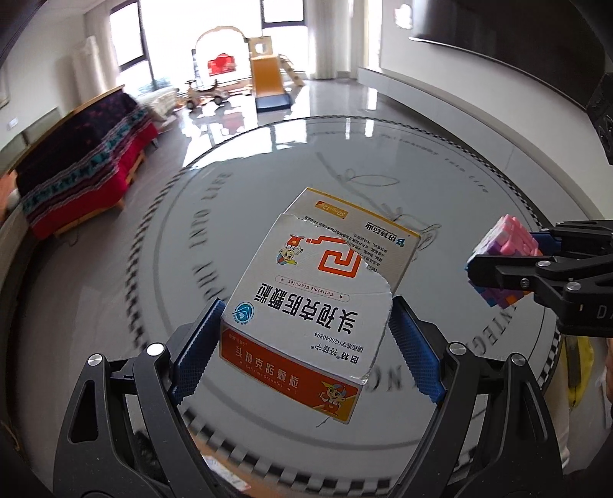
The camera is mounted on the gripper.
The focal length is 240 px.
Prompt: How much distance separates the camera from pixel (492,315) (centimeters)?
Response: 21.2

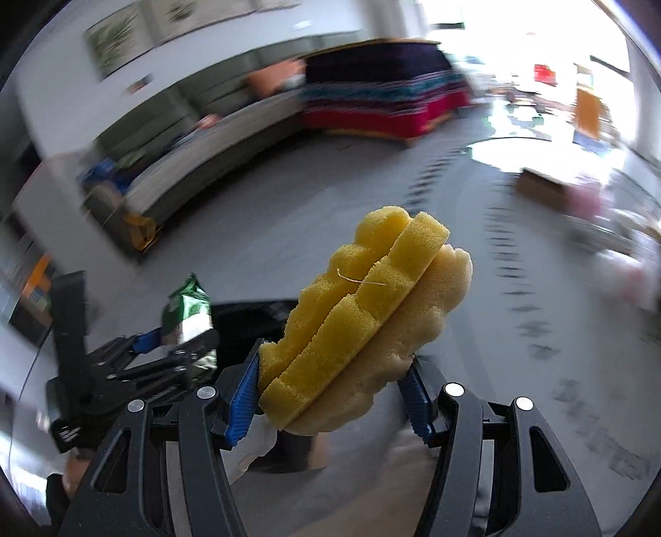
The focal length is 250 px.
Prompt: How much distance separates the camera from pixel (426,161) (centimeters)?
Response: 116.3

